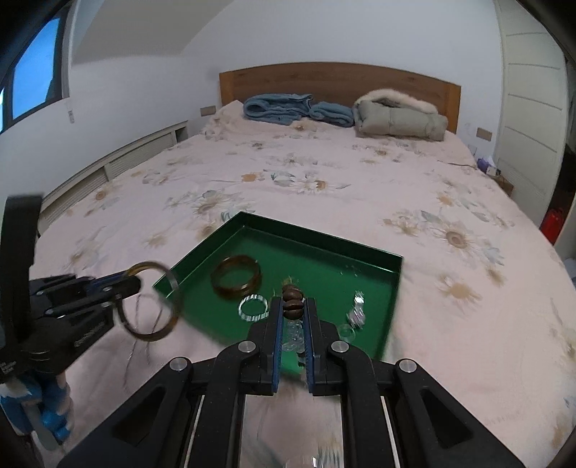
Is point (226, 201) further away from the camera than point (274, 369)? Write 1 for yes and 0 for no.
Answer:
1
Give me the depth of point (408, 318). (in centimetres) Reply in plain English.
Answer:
The depth is 25.0 cm.
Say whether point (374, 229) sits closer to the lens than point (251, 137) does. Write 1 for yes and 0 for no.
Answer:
1
